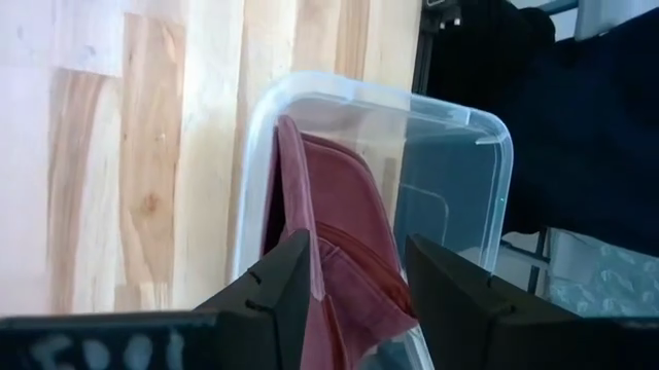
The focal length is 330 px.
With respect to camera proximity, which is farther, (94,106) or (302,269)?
(94,106)

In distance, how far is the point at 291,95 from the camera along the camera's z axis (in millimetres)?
160

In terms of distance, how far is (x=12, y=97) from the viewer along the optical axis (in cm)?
22.6

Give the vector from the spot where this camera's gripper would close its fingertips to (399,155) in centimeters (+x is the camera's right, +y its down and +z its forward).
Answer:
(6.7, -5.6, 27.9)

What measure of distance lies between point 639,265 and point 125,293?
4.265ft

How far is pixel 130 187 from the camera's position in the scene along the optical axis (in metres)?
0.266

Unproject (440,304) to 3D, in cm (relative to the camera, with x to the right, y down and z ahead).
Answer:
(2.6, 2.8, 7.9)

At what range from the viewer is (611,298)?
102.2 centimetres

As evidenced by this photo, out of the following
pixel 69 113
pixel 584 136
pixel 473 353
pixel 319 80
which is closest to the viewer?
pixel 473 353

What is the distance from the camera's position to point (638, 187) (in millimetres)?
423

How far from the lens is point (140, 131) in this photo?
0.264 meters

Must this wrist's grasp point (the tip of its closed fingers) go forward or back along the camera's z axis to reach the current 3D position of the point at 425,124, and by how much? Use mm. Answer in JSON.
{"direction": "forward", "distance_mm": 111}

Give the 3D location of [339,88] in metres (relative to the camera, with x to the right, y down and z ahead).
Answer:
(0.003, -0.051, 0.170)

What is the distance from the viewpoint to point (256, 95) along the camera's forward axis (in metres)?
0.303

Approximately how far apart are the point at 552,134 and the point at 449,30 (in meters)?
0.267

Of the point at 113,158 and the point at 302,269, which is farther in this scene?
the point at 113,158

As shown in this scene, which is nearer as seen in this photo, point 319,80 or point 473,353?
point 473,353

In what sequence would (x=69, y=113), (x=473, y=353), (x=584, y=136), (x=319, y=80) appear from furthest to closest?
(x=584, y=136) → (x=69, y=113) → (x=319, y=80) → (x=473, y=353)

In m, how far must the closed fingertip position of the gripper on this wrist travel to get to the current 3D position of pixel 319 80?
0.092

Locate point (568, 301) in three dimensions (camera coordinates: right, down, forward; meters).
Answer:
(0.770, 0.372, 1.074)

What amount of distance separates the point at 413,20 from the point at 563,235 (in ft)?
1.603

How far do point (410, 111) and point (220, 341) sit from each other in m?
0.179

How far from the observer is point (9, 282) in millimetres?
238

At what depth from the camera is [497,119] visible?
0.722 feet

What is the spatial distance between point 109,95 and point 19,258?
0.135 m

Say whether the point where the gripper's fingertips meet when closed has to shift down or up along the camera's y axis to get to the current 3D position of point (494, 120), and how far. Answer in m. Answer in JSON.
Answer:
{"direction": "up", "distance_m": 0.063}

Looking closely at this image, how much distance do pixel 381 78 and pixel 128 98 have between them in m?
0.243
